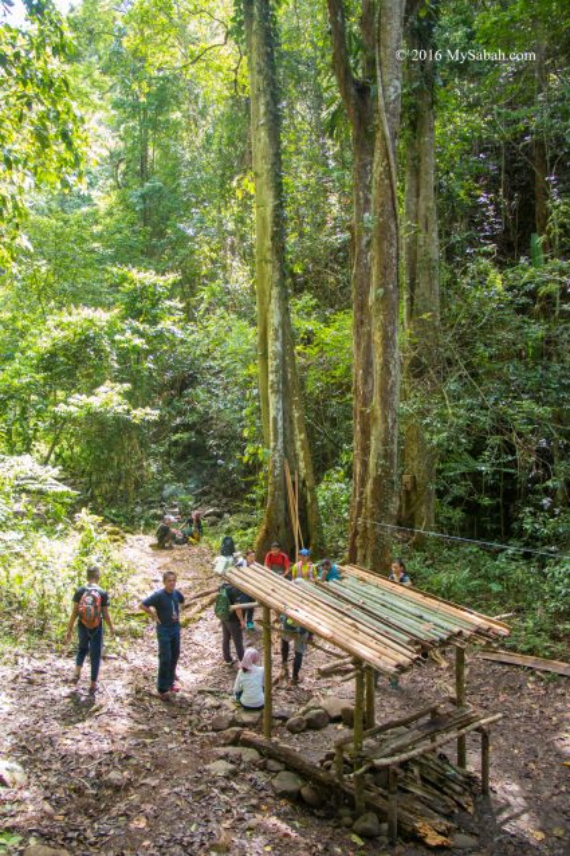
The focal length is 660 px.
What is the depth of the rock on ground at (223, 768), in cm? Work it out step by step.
Edge pixels: (205, 767), (236, 769)
Actual size ≈ 29.3 cm
Size in pixels = √((236 − 205)² + (769 − 767)²) = 31 px
Distance from the camera = focal length × actual size ÷ size in pixels = 660 × 29.3 ÷ 31 = 623.8 cm
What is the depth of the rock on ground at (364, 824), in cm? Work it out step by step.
Edge pixels: (352, 827), (380, 827)
Actual size ≈ 23.8 cm
Size in pixels = 380 − 352 = 28 px
Distance from the camera = focal length × actual size ÷ size in pixels = 660 × 23.8 ÷ 28 = 561.0 cm
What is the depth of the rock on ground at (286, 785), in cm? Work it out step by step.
Edge pixels: (271, 784), (302, 784)
Actual size ≈ 27.9 cm
Size in pixels = 302 − 271 = 31 px
Distance from the camera = focal length × actual size ÷ size in pixels = 660 × 27.9 ÷ 31 = 594.0 cm
